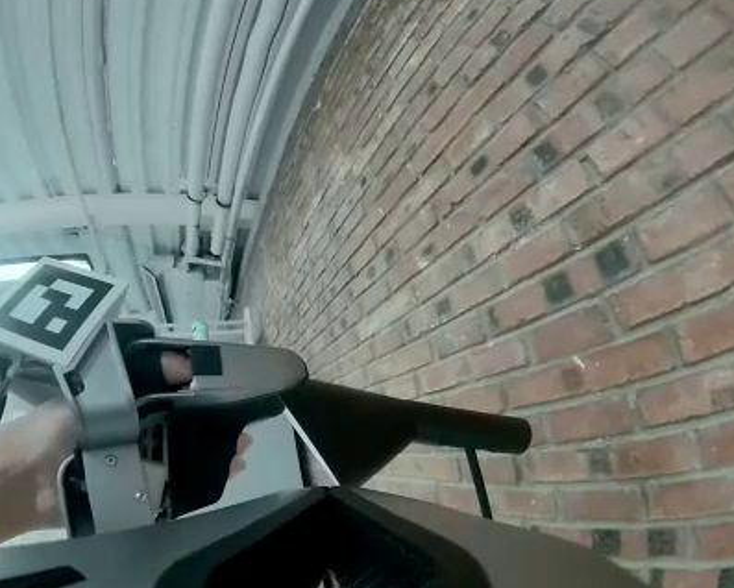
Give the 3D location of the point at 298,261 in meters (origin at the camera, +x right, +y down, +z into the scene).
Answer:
(-0.275, -0.136, 1.120)

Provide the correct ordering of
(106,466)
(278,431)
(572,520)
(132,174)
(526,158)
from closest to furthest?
1. (106,466)
2. (572,520)
3. (526,158)
4. (278,431)
5. (132,174)

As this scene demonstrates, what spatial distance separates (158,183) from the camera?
1558 mm

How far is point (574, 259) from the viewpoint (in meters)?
0.329

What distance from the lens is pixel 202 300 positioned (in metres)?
2.312

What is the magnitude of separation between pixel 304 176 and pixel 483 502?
1172 mm

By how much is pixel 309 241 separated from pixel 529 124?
79.3 cm

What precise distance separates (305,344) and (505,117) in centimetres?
91.3

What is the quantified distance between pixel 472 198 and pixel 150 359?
1.625 feet

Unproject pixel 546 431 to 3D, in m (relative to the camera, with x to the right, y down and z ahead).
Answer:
(0.257, 0.181, 0.329)

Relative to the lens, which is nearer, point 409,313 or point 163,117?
point 409,313

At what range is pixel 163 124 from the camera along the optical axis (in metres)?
1.267

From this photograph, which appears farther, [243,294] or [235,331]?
[243,294]

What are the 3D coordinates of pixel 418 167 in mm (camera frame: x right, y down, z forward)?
(109, -265, 575)

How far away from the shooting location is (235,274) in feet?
7.834

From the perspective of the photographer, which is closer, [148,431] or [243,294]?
[148,431]

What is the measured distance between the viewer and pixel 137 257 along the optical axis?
2025 mm

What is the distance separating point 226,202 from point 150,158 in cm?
63.7

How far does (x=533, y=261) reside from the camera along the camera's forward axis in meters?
0.377

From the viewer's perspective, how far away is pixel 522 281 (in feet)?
1.278

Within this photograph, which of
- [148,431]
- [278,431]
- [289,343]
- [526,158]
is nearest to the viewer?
[148,431]

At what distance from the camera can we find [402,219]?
61.5cm

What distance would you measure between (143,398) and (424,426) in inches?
9.31
